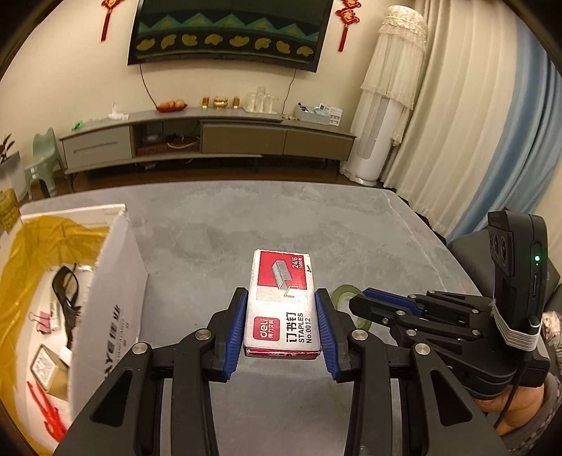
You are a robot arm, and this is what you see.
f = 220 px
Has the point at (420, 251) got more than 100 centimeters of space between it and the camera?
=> Nope
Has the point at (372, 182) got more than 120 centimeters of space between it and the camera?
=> Yep
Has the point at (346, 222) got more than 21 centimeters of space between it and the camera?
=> Yep
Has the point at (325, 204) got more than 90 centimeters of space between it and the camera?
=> Nope
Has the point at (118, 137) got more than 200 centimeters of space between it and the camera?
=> Nope
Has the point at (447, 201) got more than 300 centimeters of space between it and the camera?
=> Nope
